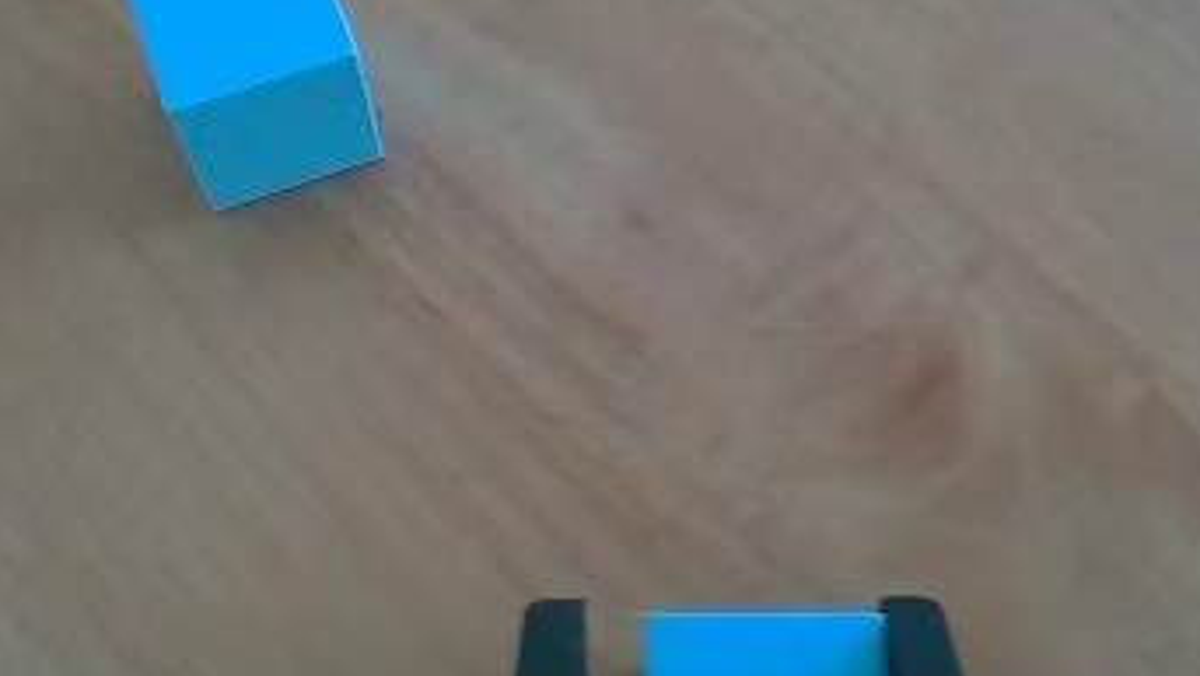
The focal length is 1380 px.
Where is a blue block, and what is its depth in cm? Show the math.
Location: (239, 22)
Edge pixels: (158, 93), (350, 29)
Apparent size = sqrt((350 - 158)^2 + (93 - 29)^2) = 202 px
True size ≈ 3.0 cm
Distance = focal length * true size / apparent size = 1380 * 3.0 / 202 = 20.5 cm
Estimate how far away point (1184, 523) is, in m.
0.211
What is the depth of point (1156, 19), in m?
0.258
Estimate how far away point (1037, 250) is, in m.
0.233
